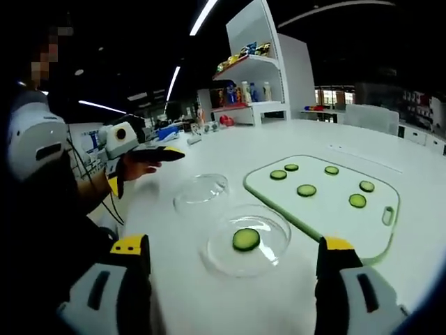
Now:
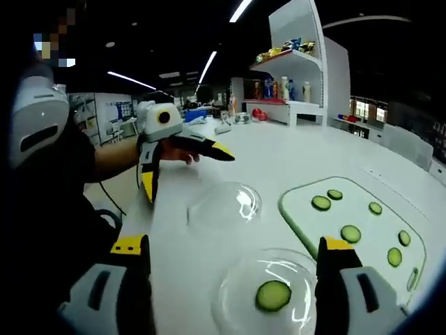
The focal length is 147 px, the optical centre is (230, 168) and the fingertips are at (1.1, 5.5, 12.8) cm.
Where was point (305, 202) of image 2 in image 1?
[265, 176]
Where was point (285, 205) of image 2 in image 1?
[248, 182]
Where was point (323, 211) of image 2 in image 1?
[280, 179]
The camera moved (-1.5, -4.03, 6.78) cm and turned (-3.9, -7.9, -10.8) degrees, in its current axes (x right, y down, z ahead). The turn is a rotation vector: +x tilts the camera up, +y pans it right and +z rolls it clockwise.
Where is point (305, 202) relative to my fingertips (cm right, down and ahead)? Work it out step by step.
In image 1: (265, 176)
Lens distortion: too large to triangulate
Estimated depth ≈ 20.8 cm
Right of the camera ≈ 11.9 cm
Down from the camera ≈ 5.3 cm
From the fingertips = (right, down, depth) − fingertips = (11.9, 5.3, 20.8) − (1.1, 5.5, 12.8) = (10.8, -0.2, 8.0) cm
Would closing now pinch that exact spot? no
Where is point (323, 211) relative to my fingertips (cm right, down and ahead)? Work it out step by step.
In image 1: (280, 179)
Lens distortion: too large to triangulate
Estimated depth ≈ 18.3 cm
Right of the camera ≈ 13.9 cm
Down from the camera ≈ 6.4 cm
From the fingertips = (right, down, depth) − fingertips = (13.9, 6.4, 18.3) − (1.1, 5.5, 12.8) = (12.8, 0.9, 5.5) cm
Would closing now pinch that exact spot? no
